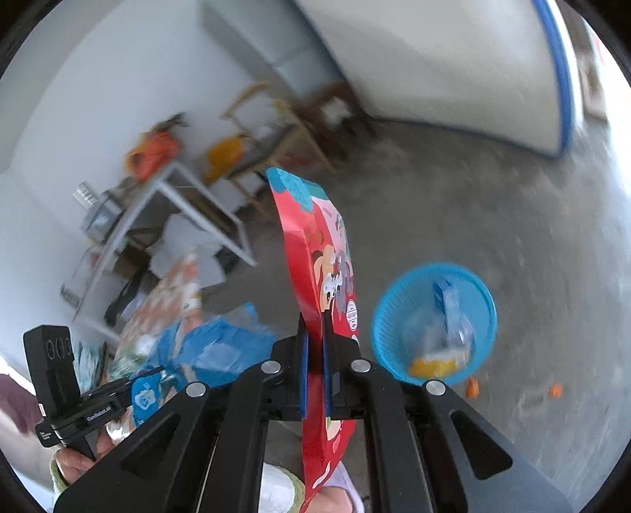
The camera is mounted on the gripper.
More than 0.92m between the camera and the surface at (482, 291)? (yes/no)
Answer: no
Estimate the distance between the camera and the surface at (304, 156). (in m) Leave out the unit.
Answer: 1.51
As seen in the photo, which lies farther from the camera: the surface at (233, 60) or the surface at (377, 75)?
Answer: surface at (233, 60)
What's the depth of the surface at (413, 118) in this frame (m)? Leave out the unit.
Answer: 1.22
